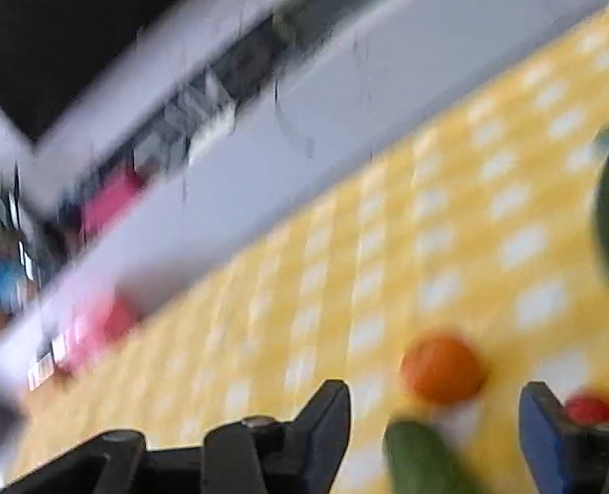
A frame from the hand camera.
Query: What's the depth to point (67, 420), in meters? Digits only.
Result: 0.746
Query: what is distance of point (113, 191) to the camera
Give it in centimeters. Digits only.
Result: 216.0
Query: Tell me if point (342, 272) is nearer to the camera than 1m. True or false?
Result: True.
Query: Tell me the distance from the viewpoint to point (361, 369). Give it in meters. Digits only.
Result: 0.403
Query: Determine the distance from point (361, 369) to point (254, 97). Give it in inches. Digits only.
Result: 62.7
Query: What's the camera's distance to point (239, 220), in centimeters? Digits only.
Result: 197.1
